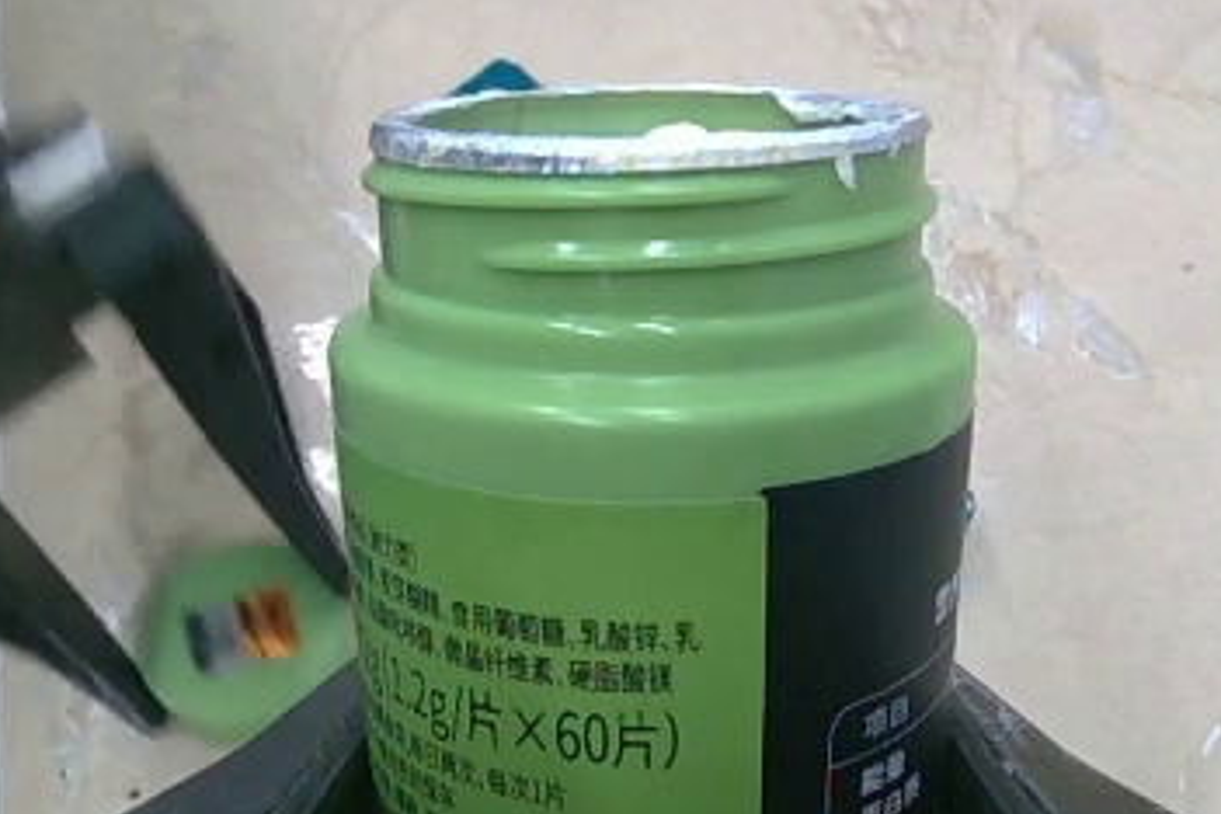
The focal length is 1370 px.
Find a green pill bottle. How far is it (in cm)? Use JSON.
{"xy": [655, 370], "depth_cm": 8.3}
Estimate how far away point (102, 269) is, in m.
0.248
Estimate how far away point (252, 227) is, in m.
0.427
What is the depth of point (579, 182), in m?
0.079
